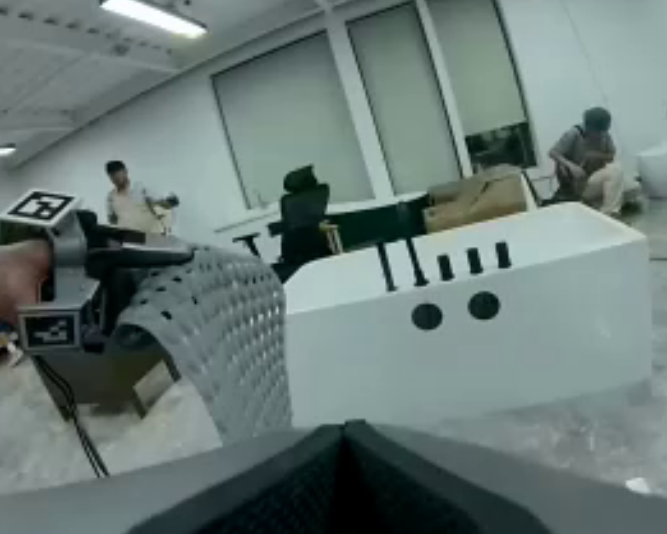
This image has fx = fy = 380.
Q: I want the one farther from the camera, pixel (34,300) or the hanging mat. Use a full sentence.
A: When pixel (34,300) and the hanging mat are compared by camera distance, the farther is the hanging mat.
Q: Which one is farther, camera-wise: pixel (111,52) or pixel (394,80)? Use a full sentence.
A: As for pixel (111,52) and pixel (394,80), the farther away is pixel (394,80).
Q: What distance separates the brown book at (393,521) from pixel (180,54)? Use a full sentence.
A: This image doesn't seem to have a brown book in it.
